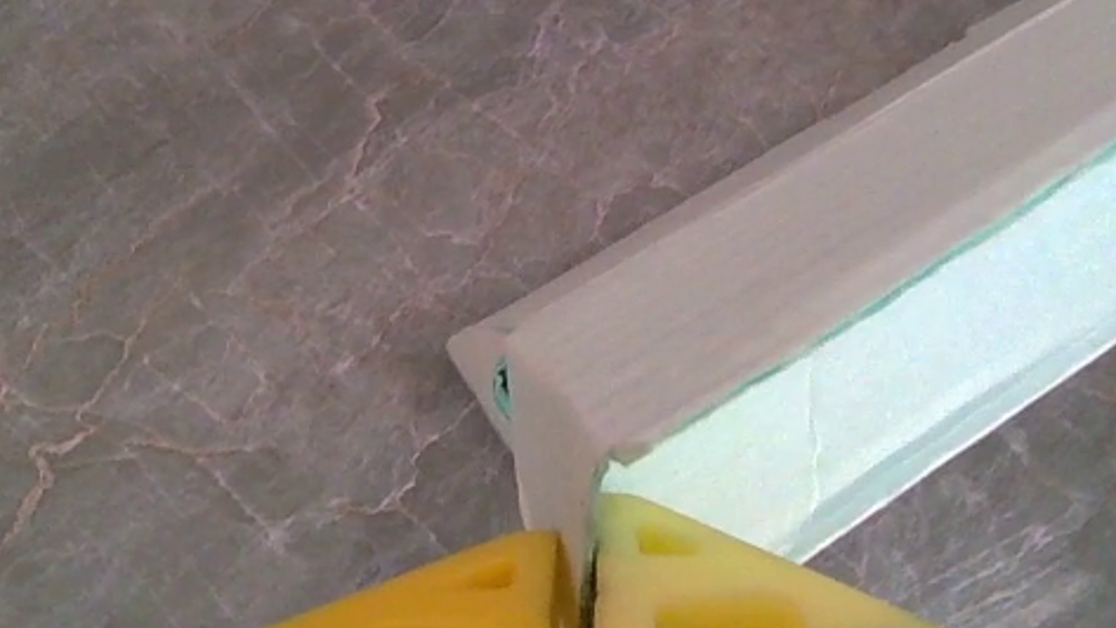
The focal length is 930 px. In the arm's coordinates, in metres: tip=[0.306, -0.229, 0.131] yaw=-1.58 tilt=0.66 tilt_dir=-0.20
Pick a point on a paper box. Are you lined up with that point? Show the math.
Paper box: at (949, 204)
Going straight down, the gripper lands at: (571, 548)
Error right in the image: about 0.041 m
Error up in the image: about 0.035 m
Image right, in the arm's axes = (cos(yaw), sin(yaw)) = (cos(-1.58), sin(-1.58)) = (-0.009, -1.000)
Image up, in the arm's axes = (-sin(yaw), cos(yaw)) = (1.000, -0.009)
Move = error right * image right + error up * image up = 0.041 * (-0.009, -1.000) + 0.035 * (1.000, -0.009) = (0.035, -0.041) m
Goal = tip + move = (0.306, -0.229) + (0.035, -0.041) = (0.341, -0.270) m
Distance to move = sqrt(0.035^2 + (-0.041)^2) = 0.054 m
Lined up (within 0.02 m)? 0.054 >= 0.02, so no
